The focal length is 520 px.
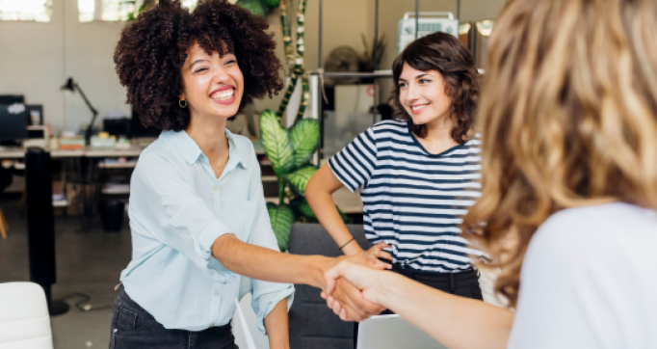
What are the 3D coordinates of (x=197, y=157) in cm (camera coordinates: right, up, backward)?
(-34, 4, -133)

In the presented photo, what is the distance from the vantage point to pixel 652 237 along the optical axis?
20.3 inches

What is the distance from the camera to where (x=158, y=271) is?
131 cm

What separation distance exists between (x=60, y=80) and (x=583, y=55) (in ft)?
29.9

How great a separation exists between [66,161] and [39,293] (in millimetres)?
6082

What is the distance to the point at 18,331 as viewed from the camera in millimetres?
1230

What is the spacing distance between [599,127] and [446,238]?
3.56 ft

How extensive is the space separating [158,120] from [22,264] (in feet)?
14.4

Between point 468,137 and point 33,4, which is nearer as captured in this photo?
point 468,137

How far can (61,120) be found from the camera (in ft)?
27.4

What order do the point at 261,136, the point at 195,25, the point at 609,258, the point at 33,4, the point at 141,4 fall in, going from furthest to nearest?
the point at 33,4, the point at 141,4, the point at 261,136, the point at 195,25, the point at 609,258

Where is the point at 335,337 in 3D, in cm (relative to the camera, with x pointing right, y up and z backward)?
(3, -69, -219)

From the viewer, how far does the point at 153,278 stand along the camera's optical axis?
1303 millimetres

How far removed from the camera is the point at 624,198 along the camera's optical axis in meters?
0.55

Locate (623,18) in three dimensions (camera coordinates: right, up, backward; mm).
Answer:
(301, 159, -529)

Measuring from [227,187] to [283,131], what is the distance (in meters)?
1.30

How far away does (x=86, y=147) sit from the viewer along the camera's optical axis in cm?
711

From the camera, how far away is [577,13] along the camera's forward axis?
55 centimetres

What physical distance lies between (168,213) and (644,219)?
0.96m

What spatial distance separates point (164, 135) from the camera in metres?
1.39

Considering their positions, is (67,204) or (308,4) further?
(308,4)

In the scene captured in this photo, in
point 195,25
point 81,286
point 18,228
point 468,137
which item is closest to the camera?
point 195,25
